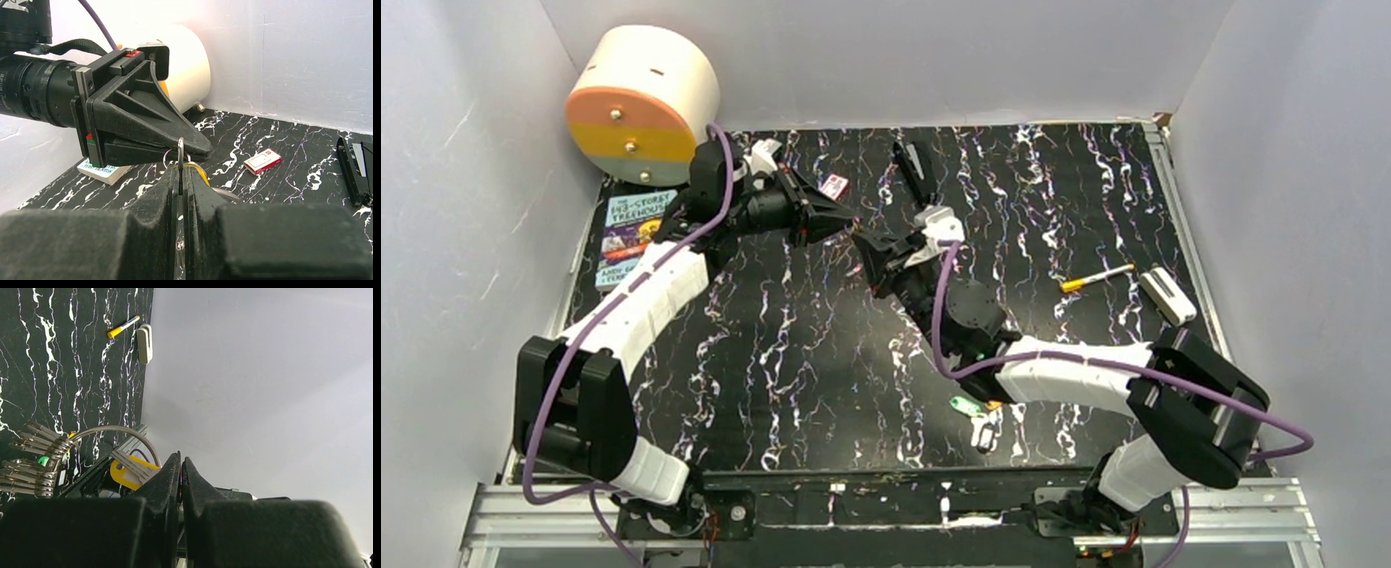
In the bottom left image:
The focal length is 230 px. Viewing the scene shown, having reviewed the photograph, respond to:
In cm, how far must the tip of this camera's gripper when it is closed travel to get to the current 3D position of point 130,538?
11.5

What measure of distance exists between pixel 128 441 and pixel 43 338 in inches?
17.84

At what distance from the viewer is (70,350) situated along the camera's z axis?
15.14 inches

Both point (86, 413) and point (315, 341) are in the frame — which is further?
point (315, 341)

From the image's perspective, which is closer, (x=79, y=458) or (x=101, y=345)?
(x=101, y=345)

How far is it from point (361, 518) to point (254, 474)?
15.59 inches

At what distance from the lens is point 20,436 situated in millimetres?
328

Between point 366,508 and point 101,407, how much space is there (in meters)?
0.911

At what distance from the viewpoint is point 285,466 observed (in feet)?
2.569

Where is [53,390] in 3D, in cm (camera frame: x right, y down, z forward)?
(-21.1, -6.4, 37.0)

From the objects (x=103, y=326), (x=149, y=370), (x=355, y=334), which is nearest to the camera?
(x=103, y=326)

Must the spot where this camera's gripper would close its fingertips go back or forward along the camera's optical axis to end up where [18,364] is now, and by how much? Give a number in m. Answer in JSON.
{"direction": "forward", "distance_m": 0.148}

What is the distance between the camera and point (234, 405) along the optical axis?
0.741 meters

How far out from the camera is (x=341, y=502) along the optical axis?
784 millimetres

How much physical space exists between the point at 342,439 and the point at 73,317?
777mm

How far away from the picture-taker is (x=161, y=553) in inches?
2.45

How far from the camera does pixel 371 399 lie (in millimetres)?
629

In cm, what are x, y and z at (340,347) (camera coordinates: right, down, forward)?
(42.0, -21.6, 59.7)

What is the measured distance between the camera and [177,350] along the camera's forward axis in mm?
716

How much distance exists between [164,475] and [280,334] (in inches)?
25.80

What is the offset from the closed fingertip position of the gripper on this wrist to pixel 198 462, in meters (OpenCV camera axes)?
(0.063, 0.107, 0.720)

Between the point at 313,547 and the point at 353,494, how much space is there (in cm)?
94.3

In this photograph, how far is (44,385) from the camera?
1.149 feet

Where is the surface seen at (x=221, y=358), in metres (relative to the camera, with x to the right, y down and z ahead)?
(0.119, -0.216, 0.691)

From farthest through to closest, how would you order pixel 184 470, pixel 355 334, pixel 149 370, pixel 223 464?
pixel 223 464 → pixel 149 370 → pixel 355 334 → pixel 184 470

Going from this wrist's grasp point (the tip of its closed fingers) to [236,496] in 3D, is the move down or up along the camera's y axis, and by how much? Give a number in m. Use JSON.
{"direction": "down", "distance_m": 0.049}

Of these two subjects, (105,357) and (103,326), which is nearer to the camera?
(103,326)
